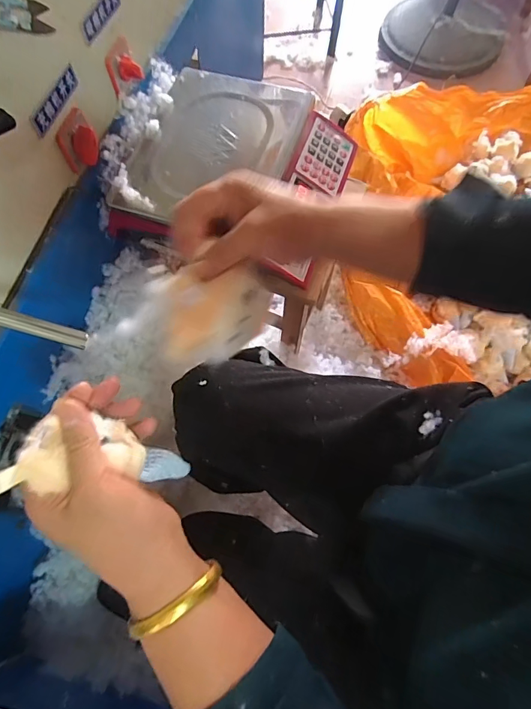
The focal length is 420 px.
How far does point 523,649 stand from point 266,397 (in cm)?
31.4

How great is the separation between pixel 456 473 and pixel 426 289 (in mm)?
187

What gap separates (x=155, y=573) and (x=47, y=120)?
1.722 ft

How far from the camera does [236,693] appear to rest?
0.743 feet

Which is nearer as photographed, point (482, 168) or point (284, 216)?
point (284, 216)

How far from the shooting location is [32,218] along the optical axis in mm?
514

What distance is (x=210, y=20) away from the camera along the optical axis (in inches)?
47.86

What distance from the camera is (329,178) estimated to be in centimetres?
66.6

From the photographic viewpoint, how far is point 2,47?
0.412 m

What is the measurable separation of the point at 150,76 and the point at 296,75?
36.74 inches

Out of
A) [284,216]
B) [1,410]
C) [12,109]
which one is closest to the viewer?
[284,216]

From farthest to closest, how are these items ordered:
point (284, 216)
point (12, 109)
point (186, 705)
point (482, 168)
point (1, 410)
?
point (482, 168), point (1, 410), point (12, 109), point (284, 216), point (186, 705)

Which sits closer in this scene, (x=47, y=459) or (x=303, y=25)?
(x=47, y=459)

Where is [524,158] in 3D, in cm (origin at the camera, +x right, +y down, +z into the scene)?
(74.9, -56.8, 123.7)

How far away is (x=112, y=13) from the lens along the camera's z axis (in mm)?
561

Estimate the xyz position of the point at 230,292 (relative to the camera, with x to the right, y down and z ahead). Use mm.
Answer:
(-27, -46, 308)

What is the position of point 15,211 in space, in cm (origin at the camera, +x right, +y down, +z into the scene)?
(-29.9, -17.0, 48.5)

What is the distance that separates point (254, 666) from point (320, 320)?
873 mm

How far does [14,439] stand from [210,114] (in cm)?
58.2

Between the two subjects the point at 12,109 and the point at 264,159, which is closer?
the point at 12,109

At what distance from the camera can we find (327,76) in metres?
1.468

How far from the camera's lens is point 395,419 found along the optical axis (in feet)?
1.417

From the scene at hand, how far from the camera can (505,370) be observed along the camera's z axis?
103.1 cm
